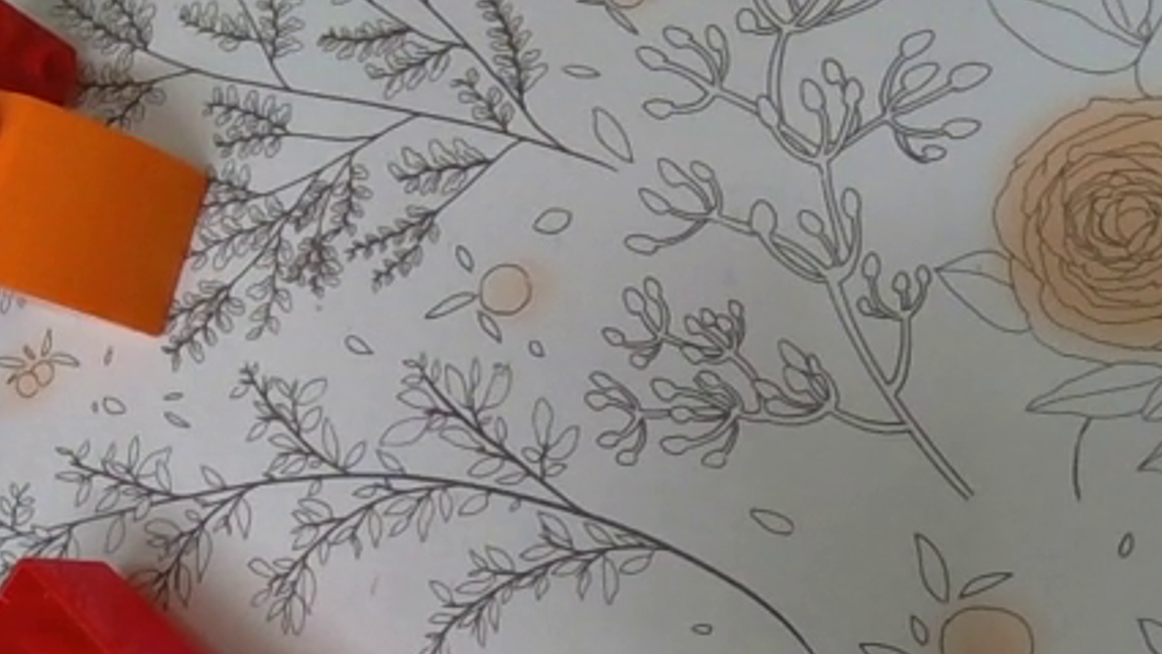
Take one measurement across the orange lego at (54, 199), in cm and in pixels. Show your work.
Physical span ≈ 3.1 cm
Edge pixels: (26, 292), (81, 115)
Span in pixels = √((81 − 26)² + (292 − 115)²) = 185 px
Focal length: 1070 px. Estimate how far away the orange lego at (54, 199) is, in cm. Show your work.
Distance = focal length × physical span / span in pixels = 1070 × 3.1 / 185 = 17.9 cm
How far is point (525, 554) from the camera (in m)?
0.173
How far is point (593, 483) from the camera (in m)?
0.171
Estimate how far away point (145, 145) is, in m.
0.184
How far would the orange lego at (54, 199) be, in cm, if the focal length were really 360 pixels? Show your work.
Distance = focal length × physical span / span in pixels = 360 × 3.1 / 185 = 6.0 cm
